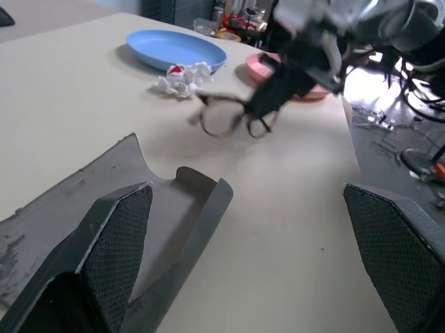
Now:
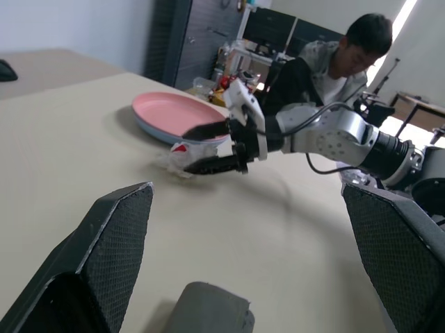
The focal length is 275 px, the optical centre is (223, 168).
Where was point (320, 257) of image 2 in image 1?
[311, 158]
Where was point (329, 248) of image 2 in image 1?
[320, 151]
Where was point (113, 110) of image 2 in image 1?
[113, 47]
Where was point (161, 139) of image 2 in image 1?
[159, 68]
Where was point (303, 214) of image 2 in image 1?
[298, 126]
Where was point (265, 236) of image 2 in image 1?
[259, 143]
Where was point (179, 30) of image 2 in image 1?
out of view
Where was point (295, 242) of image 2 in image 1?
[288, 147]
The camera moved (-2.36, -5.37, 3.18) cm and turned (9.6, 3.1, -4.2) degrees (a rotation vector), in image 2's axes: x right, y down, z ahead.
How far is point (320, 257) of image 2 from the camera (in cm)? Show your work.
Match in image 1: (311, 158)
Lens distortion: small
With the camera's turn undone = (311, 158) rotated by (-9.6, -3.1, 4.2) degrees = (294, 210)
Parallax in y = 210 - 257 = -47 px
Pixels from centre = 210 - 168 = 42 px
Depth = (focal length × move down - pixels from centre × move ahead) / parallax = (275 × (-5.37) - 42 × 3.18) / (-47) = (-1476.75 - 133.56) / (-47) = -1610.31 / (-47) = 34.3 cm
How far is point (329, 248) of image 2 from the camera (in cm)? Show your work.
Match in image 1: (320, 151)
Lens distortion: small
With the camera's turn undone = (320, 151) rotated by (-9.6, -3.1, 4.2) degrees = (303, 204)
Parallax in y = 204 - 248 = -44 px
Pixels from centre = 204 - 168 = 36 px
Depth = (focal length × move down - pixels from centre × move ahead) / parallax = (275 × (-5.37) - 36 × 3.18) / (-44) = (-1476.75 - 114.48) / (-44) = -1591.23 / (-44) = 36.2 cm
